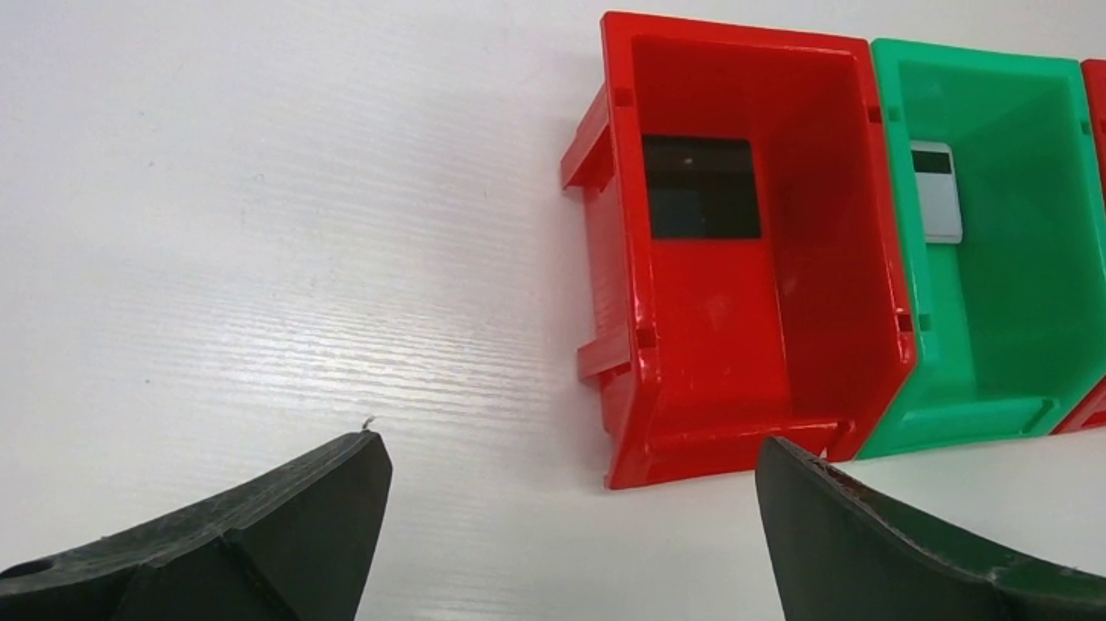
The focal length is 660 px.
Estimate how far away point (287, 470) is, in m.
0.114
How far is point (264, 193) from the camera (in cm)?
27.6
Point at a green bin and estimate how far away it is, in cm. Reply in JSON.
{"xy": [1015, 290], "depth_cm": 34.3}
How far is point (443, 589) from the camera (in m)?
0.276
